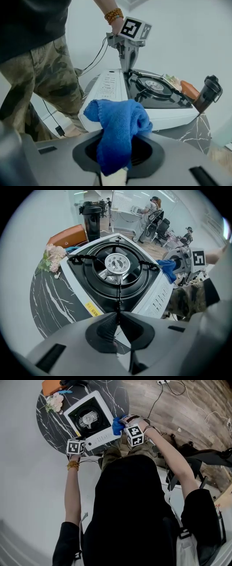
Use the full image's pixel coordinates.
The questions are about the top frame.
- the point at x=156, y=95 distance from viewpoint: 15.5 centimeters
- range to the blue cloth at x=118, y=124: 7.2 centimeters
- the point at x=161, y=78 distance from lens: 28.6 centimeters
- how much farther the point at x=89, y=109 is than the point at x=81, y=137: 3.3 centimeters
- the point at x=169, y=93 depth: 17.5 centimeters
